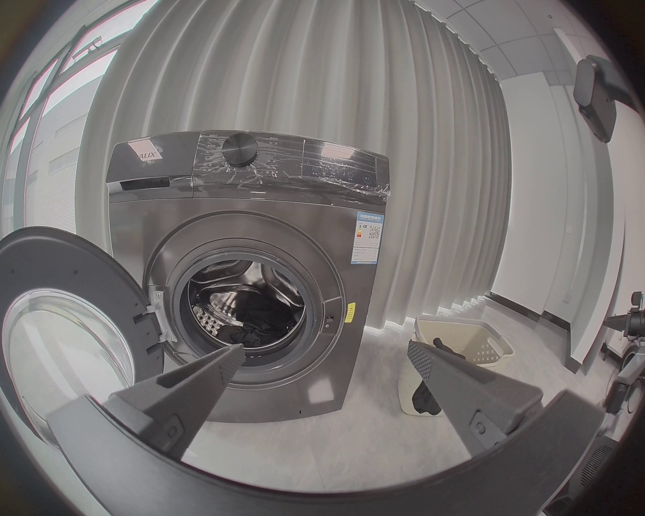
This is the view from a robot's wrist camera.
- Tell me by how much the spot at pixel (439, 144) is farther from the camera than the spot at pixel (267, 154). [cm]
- 56.4 centimeters
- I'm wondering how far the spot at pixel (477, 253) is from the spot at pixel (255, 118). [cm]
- 186.2 centimeters
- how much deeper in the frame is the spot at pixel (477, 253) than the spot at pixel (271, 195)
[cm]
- 95.0 centimeters
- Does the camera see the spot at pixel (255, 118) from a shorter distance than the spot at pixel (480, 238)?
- yep
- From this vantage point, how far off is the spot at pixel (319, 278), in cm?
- 35.9 centimeters
